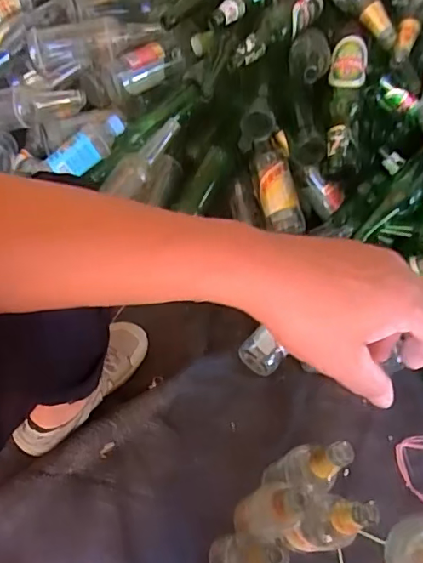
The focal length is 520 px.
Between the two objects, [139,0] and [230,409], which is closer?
[230,409]

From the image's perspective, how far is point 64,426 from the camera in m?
0.742

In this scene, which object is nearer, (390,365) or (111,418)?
(111,418)

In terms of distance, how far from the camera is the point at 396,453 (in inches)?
33.84

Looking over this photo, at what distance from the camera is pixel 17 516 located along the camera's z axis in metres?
0.700

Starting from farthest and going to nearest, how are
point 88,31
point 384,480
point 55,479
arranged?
point 88,31
point 384,480
point 55,479

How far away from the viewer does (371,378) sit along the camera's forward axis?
1.115 ft

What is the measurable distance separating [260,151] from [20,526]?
2.462 feet

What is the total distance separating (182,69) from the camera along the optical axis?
3.434ft

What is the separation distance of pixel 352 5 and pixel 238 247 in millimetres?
786

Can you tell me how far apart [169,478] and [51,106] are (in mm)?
668

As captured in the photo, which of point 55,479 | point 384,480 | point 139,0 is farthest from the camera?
point 139,0

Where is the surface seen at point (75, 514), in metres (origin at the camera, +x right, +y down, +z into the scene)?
(-0.204, 0.353, 0.717)

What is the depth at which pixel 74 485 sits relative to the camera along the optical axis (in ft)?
2.459

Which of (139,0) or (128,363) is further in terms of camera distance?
(139,0)

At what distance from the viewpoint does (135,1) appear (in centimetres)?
111.2

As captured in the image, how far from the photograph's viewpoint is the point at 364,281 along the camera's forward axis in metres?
0.319

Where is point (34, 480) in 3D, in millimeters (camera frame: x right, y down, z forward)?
(-267, 304, 724)

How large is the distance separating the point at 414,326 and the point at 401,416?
63.3cm

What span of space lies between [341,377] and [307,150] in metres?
0.675

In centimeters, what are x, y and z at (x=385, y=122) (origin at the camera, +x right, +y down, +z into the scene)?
(31.0, -27.4, 102.9)

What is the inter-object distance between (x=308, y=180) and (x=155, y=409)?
20.15 inches

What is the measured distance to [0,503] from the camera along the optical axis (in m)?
0.706
